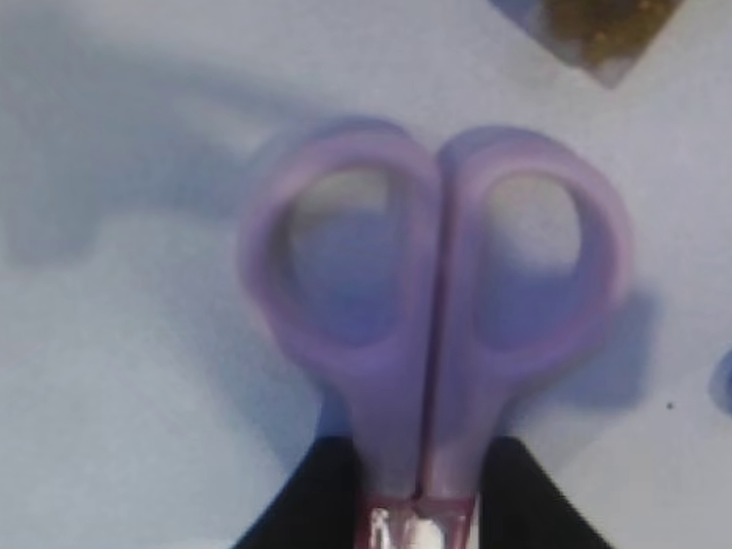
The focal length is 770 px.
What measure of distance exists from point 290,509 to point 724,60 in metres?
0.08

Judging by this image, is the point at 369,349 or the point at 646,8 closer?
the point at 646,8

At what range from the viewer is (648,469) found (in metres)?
0.13

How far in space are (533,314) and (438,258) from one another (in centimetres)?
1.8

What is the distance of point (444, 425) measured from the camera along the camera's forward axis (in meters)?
0.12

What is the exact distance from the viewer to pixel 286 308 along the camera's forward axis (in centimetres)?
10.8

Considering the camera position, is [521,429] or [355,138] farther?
[521,429]

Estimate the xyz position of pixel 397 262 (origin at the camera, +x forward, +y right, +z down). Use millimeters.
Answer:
(107, 4, -2)

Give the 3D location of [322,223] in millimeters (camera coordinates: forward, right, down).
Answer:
(104, -6, -7)

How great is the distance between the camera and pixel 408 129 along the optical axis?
100 mm

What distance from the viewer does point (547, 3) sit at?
3.49 inches

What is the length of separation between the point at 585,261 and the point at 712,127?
0.02 metres

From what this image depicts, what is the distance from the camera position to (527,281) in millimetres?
110

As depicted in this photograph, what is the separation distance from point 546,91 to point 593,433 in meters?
0.06

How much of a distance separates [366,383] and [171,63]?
1.99 inches

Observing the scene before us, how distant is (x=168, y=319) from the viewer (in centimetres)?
10.9

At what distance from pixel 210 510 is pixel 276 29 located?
0.07 m

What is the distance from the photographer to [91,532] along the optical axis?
0.12 meters

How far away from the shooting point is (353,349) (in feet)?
0.36

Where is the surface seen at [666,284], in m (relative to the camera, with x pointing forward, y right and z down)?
(0.112, 0.044, 0.001)
